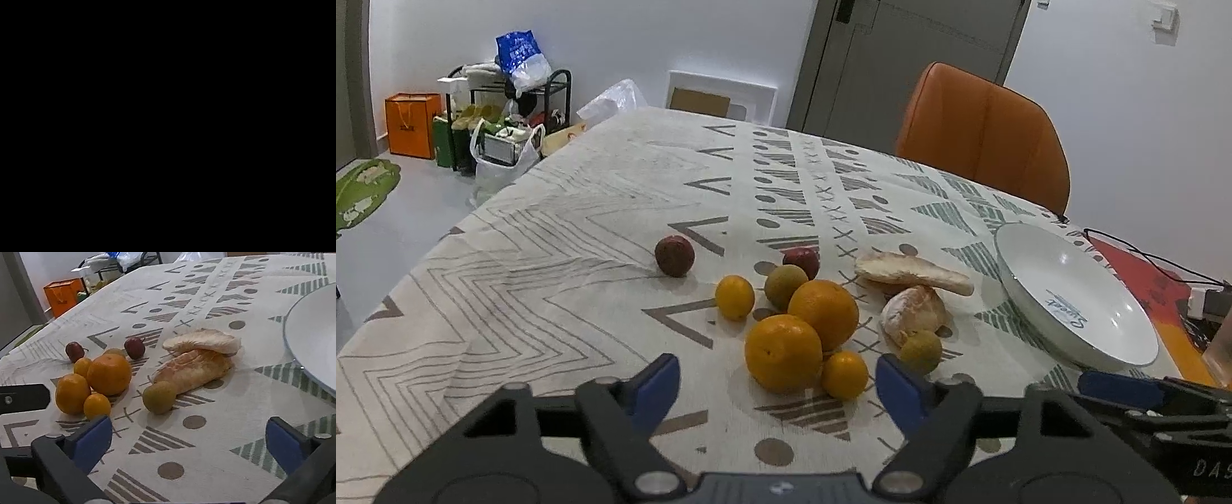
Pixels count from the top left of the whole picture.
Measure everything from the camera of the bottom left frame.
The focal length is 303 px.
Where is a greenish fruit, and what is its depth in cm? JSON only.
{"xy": [160, 398], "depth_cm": 24.2}
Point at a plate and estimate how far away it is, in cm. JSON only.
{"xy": [312, 307], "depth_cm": 27.4}
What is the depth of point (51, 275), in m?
2.608
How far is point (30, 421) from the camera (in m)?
0.275
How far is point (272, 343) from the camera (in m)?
0.290
